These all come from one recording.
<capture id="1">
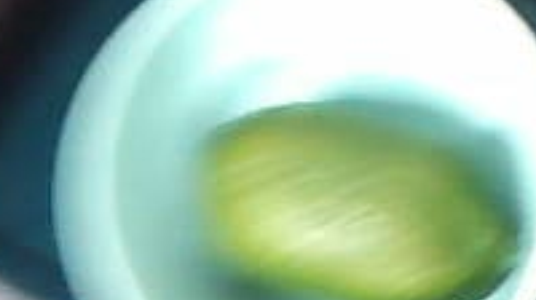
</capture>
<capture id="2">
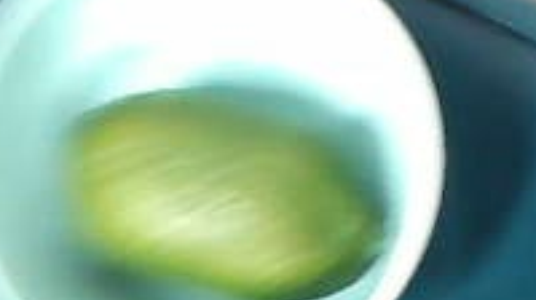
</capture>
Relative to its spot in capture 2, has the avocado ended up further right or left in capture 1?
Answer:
right
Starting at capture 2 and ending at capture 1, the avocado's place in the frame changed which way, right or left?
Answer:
right
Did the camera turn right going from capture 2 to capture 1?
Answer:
no
